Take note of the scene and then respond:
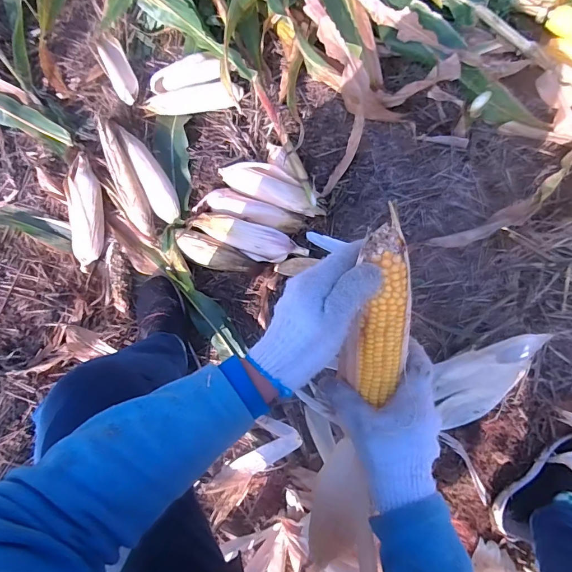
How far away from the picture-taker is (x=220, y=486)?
2.495ft

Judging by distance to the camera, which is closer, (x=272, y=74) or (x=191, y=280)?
(x=191, y=280)

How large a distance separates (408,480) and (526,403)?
1.942 ft

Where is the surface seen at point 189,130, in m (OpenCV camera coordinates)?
(-0.237, -0.377, 0.947)

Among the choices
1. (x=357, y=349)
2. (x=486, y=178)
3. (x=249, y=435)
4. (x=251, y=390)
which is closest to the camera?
(x=251, y=390)

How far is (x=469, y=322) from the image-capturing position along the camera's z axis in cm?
83.0

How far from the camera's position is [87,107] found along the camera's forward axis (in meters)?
0.958

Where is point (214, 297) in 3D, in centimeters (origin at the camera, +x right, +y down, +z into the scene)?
(-15.8, 2.4, 85.6)

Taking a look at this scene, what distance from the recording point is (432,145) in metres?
0.988

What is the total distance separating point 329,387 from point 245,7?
3.107 feet

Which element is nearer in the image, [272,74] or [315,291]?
[315,291]

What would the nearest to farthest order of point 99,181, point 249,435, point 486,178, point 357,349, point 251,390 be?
point 251,390, point 357,349, point 249,435, point 99,181, point 486,178

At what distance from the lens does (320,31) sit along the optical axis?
87.0 cm

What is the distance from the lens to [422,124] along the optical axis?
3.322 ft

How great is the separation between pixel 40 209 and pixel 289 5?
2.570ft

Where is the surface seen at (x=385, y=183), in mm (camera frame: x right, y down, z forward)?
(226, -236, 916)

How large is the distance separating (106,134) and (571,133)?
1062mm

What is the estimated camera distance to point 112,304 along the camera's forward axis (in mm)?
860

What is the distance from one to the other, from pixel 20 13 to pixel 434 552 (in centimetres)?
141.6

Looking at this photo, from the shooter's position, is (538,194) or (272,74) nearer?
(538,194)

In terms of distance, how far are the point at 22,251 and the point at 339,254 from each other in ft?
2.735

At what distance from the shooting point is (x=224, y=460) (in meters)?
0.777

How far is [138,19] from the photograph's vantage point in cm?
100.5
